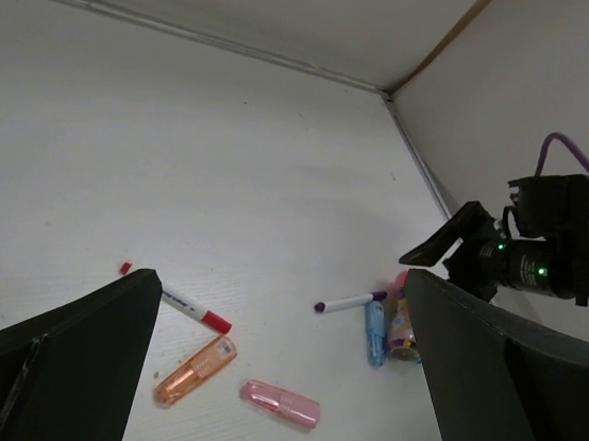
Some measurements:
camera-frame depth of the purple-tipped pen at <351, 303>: 53.0 cm.
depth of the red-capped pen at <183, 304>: 40.8 cm.
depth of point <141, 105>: 52.5 cm.
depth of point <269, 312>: 46.3 cm.
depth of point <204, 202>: 49.8 cm.
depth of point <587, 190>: 37.5 cm.
